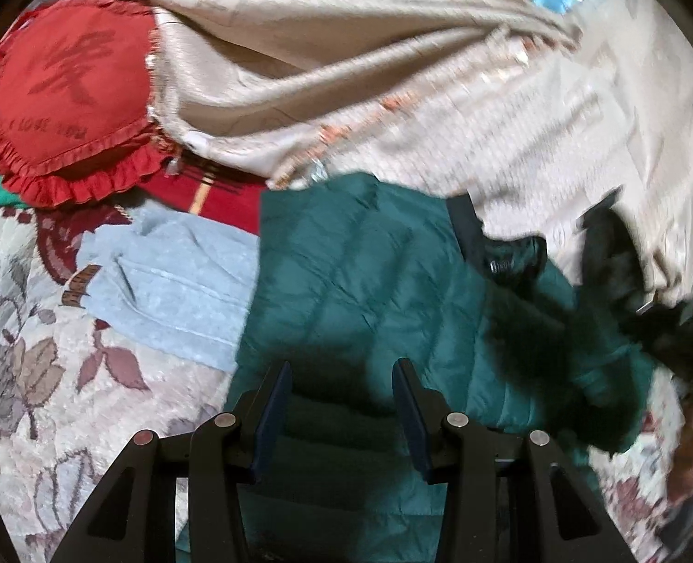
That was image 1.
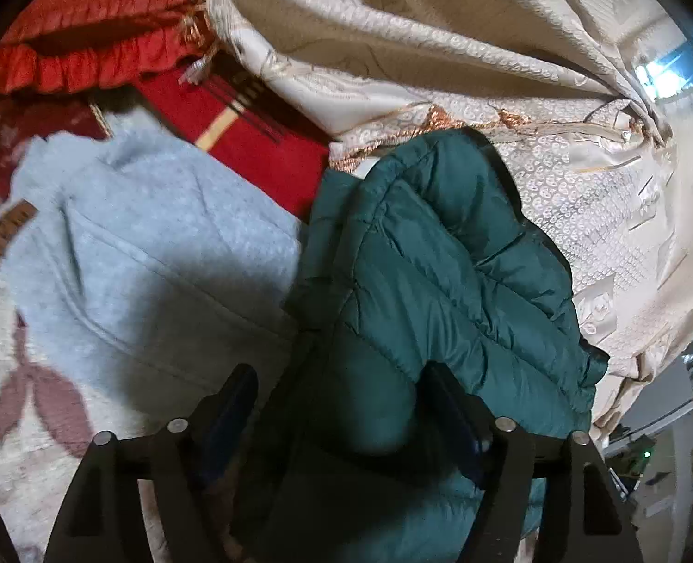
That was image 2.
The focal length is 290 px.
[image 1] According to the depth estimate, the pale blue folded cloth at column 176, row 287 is 8.7 in from the camera.
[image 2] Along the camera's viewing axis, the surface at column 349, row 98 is 6.8 in out.
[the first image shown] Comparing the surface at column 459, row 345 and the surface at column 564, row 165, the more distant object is the surface at column 564, row 165.
